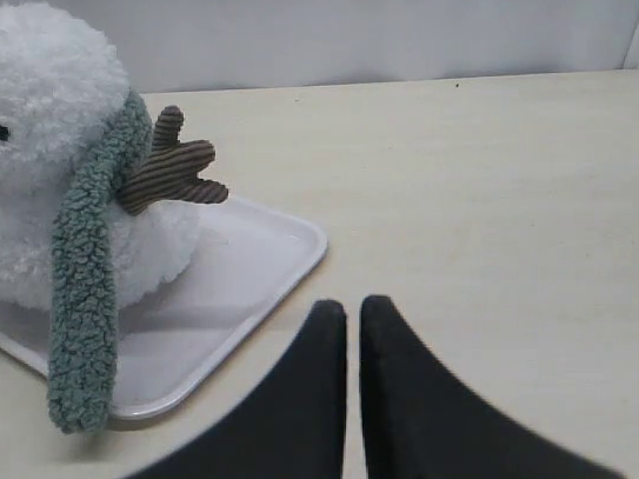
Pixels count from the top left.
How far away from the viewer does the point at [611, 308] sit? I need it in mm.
373
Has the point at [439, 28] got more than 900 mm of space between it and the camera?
no
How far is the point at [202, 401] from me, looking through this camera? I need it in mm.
330
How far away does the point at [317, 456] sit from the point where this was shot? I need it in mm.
63
